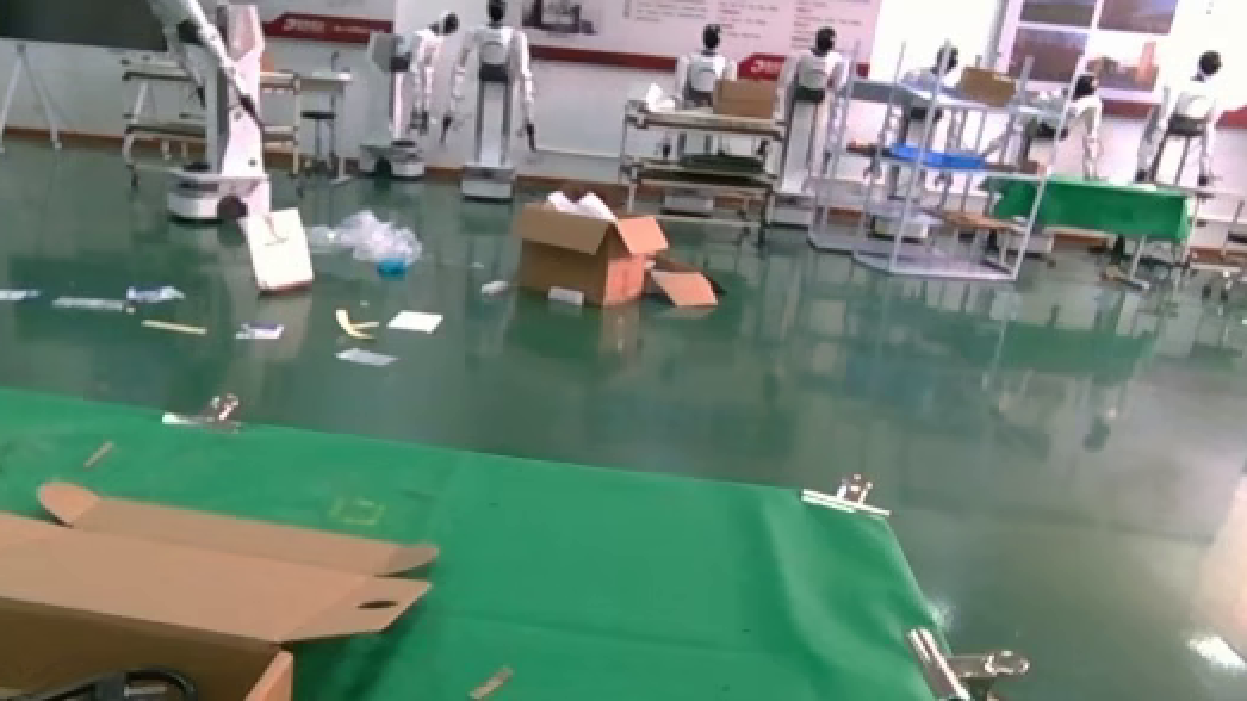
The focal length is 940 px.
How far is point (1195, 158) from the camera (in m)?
6.111
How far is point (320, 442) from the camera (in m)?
0.876
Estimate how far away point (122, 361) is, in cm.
333.8
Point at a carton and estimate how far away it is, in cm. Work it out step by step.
Pixel: (571, 251)
Edge pixels: (520, 248), (645, 264)
Span in pixels = √((645 − 520)² + (264 − 248)²) = 126 px
Real span ≈ 64.3 cm
Distance from the camera = focal length × real span ÷ span in pixels = 940 × 64.3 ÷ 126 = 479.7 cm
